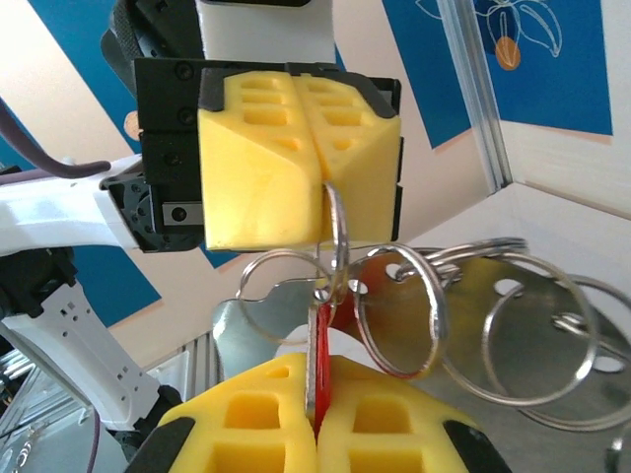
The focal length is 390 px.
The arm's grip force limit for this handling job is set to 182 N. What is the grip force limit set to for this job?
The grip force limit is set to 182 N.
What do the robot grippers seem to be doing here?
They seem to be handling metal rings with flat pieces attached, perhaps passing them from one gripper to the other.
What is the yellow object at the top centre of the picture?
It is a yellow robot gripper with its two fingers closed together.
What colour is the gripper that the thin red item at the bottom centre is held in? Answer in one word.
Yellow
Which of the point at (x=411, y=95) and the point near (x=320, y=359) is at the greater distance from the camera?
The point at (x=411, y=95)
